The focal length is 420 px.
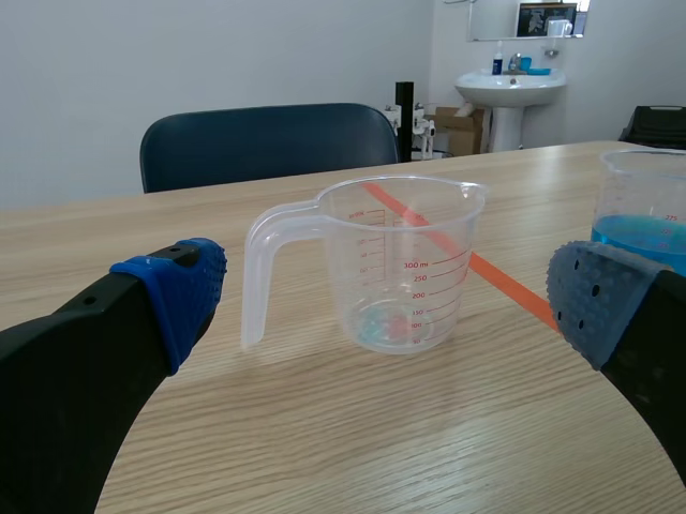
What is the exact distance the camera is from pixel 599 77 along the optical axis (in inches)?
89.87

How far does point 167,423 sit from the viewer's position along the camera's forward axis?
0.21m

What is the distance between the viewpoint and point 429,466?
18.2 cm

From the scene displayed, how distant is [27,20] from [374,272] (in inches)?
68.16

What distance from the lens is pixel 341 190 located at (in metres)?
0.26

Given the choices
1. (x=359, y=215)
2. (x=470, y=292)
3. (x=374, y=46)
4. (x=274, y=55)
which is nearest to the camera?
(x=359, y=215)

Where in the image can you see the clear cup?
(391,269)

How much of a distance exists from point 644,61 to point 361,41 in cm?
155.0

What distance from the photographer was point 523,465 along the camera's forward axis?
0.18m

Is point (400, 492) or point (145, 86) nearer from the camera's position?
point (400, 492)

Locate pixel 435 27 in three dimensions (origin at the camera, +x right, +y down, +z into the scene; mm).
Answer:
(470, -1254, 2206)

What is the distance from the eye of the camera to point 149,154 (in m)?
0.66

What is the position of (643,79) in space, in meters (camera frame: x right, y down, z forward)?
(1.609, -1.004, 2.259)

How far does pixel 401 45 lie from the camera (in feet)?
6.67

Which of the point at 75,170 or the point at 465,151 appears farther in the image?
the point at 465,151

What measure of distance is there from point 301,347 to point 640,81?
278.3 centimetres

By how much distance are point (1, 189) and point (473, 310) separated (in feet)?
6.02

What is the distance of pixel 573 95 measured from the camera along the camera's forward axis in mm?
2348
